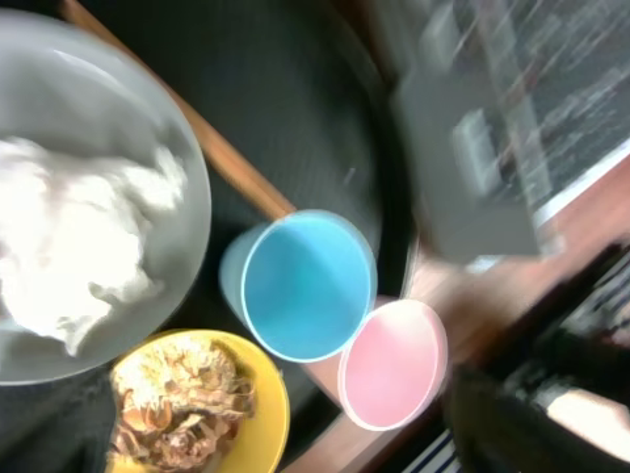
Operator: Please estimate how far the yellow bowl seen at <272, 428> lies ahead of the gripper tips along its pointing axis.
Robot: 0.121 m
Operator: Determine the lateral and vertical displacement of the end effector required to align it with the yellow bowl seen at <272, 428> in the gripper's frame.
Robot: left by 0.009 m, then down by 0.158 m
